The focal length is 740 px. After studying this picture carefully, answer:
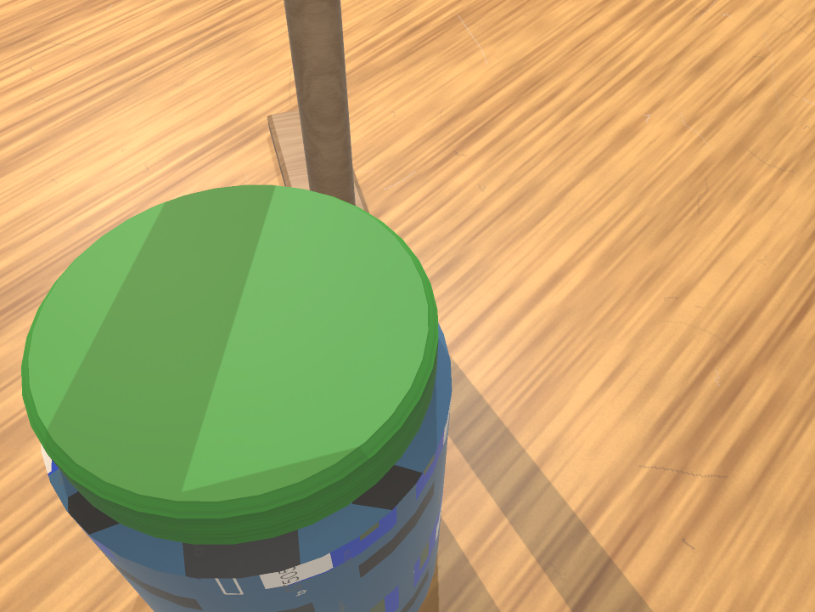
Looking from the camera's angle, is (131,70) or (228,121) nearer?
(228,121)

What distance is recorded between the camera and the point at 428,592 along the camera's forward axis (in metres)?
0.220

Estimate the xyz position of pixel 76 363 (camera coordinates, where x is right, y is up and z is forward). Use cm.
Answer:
(-6.0, -1.0, 13.4)

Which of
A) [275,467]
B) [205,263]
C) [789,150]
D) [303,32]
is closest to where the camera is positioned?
[275,467]

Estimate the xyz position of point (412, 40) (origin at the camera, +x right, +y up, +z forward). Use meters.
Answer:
(0.003, 0.145, 0.404)

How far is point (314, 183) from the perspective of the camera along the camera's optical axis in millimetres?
274

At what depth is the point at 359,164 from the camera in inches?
13.40

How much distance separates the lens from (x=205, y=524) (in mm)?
120

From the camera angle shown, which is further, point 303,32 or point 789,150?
point 789,150

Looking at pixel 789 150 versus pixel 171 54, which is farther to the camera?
pixel 171 54

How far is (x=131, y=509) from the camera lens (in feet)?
0.391

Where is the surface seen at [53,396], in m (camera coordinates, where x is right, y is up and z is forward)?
(-0.062, -0.016, 0.130)

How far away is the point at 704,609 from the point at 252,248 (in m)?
0.169

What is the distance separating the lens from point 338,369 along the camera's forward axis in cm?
13.3

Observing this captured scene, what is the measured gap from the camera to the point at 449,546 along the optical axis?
9.01 inches

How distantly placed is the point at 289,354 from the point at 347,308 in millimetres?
15

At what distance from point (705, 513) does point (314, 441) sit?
0.162 metres

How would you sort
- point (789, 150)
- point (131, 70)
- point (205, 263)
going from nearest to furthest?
point (205, 263) < point (789, 150) < point (131, 70)

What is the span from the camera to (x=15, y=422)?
25.6 cm

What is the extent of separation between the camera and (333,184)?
10.71 inches

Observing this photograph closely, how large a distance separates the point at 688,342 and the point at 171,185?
22.7cm

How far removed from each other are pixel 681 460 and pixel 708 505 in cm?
1.7

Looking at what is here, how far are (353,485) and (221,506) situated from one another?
22 mm
